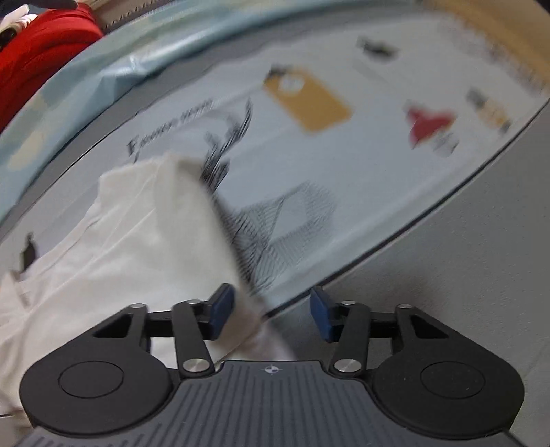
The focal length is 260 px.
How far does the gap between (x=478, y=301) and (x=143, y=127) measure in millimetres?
414

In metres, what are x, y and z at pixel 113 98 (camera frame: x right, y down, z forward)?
(-0.265, -0.220, 0.322)

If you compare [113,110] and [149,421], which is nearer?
[149,421]

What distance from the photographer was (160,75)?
33.3 cm

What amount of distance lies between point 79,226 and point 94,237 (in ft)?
0.123

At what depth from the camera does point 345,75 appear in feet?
0.897

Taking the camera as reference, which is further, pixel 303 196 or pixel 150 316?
pixel 303 196

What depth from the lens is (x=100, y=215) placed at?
0.791 ft

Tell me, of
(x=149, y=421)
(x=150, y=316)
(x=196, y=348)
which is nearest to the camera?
(x=149, y=421)

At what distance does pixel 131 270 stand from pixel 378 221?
22.3 cm

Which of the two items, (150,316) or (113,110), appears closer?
(150,316)

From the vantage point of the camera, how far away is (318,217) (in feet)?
0.677

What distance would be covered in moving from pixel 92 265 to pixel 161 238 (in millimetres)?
98

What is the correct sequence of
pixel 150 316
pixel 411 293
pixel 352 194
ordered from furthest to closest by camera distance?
1. pixel 352 194
2. pixel 411 293
3. pixel 150 316

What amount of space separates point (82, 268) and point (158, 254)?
4.33 inches

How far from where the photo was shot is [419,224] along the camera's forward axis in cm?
19.2

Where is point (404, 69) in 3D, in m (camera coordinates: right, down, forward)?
(0.181, -0.225, 0.272)

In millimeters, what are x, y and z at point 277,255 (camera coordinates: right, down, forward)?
(3, 19, 199)

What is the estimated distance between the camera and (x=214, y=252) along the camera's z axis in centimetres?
18.2

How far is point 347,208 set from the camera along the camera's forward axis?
0.206m

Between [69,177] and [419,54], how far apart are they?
565 millimetres

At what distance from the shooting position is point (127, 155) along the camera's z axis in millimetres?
270

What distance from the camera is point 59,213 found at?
258 mm
